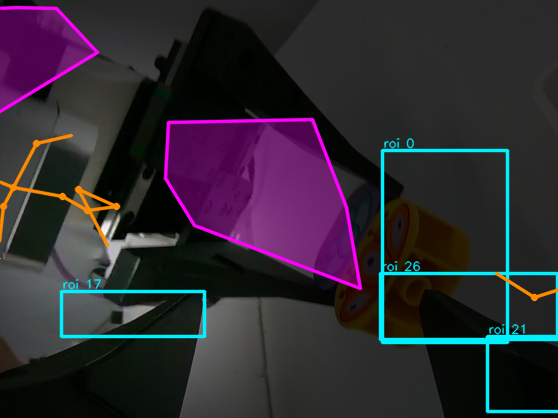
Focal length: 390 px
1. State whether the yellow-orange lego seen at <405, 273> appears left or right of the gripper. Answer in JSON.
{"answer": "right"}
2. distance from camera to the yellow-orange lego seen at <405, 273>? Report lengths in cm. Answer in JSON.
{"answer_cm": 16.1}
